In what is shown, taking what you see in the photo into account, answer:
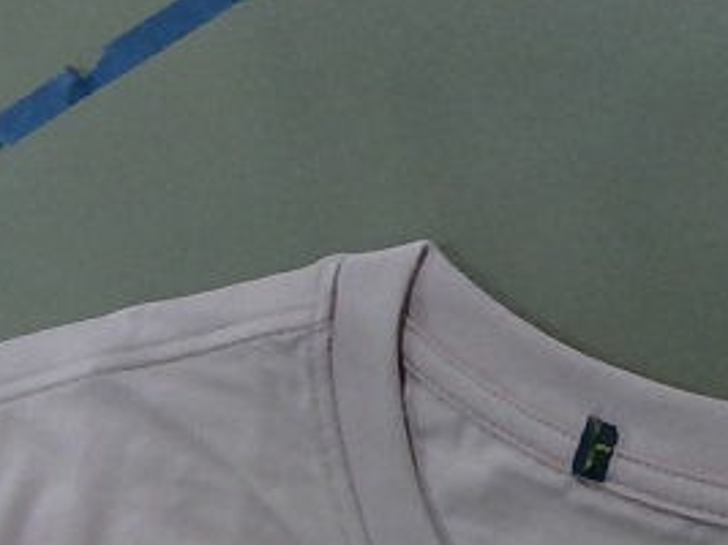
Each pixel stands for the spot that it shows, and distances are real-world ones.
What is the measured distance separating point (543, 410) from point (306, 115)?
9.2 centimetres

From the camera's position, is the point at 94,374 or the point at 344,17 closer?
the point at 344,17

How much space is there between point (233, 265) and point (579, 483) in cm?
9.9

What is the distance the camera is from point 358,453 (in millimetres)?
290

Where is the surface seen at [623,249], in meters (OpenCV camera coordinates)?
(0.055, -0.005, 0.267)

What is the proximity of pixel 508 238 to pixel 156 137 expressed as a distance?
0.098 metres

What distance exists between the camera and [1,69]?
34.8cm

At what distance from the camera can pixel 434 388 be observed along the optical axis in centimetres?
28.2

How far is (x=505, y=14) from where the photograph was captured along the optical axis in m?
0.284

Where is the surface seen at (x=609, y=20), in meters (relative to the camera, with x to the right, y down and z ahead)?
(0.054, -0.056, 0.273)

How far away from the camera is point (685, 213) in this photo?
0.261 metres

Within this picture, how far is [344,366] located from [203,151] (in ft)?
0.219

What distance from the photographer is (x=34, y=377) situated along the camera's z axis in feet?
1.089

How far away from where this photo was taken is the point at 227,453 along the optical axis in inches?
11.99

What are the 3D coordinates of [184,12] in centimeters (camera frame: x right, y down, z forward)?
(-4.5, -6.6, 32.3)

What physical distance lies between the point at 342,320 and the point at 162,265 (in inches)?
2.07

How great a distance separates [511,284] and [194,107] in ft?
0.312

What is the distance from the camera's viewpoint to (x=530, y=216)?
0.277 metres

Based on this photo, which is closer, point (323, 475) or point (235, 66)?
point (323, 475)

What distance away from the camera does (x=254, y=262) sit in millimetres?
307

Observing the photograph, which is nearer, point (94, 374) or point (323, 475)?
point (323, 475)
